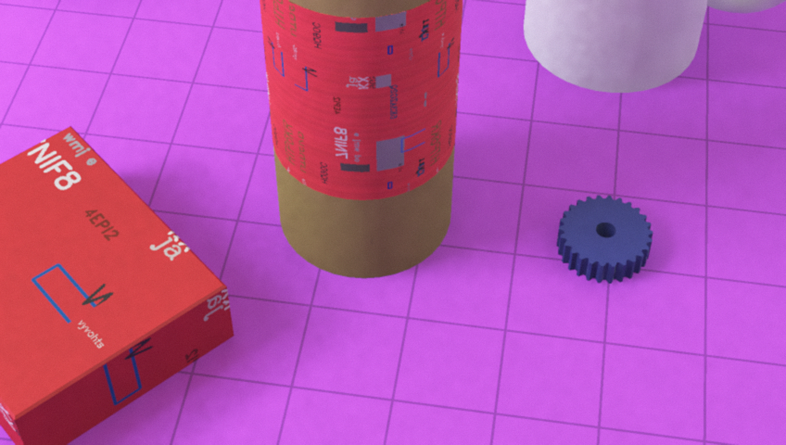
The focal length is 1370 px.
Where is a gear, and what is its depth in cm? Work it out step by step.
Position in the image: (604, 239)
Endpoints: (558, 231), (650, 247)
Size in pixels = sqrt((650 - 558)^2 + (247 - 231)^2) = 93 px
Real size ≈ 3.1 cm
Depth = focal length * real size / size in pixels = 1370 * 3.1 / 93 = 45.7 cm
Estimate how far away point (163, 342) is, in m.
0.418
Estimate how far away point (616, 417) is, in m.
0.424
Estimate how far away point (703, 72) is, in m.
0.524
